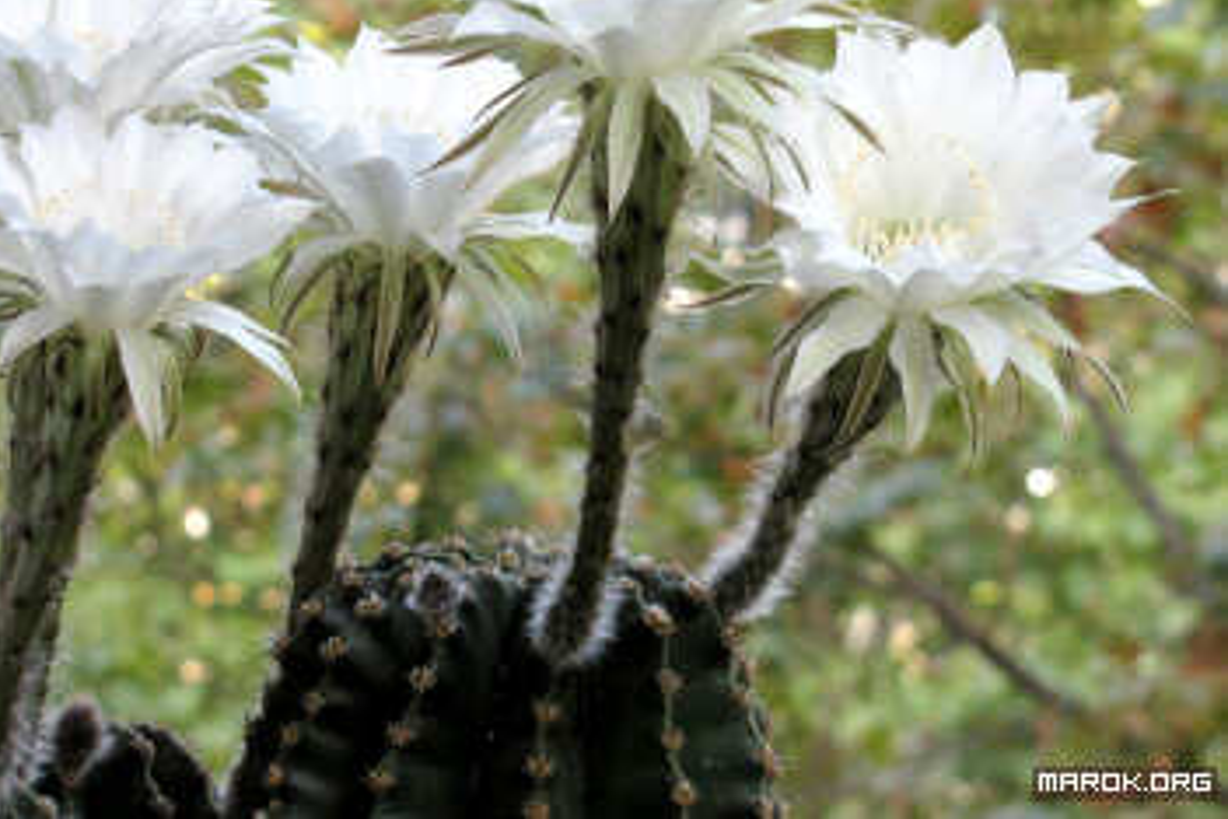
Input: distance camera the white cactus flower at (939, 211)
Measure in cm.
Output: ~69.7 cm
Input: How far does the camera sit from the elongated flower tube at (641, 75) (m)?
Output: ~0.633 m
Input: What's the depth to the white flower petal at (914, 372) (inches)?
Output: ~26.0 in
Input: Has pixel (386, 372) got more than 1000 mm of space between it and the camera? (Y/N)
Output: N
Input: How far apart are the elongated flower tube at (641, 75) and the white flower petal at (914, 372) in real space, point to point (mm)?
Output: ~96 mm
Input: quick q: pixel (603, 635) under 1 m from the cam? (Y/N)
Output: Y
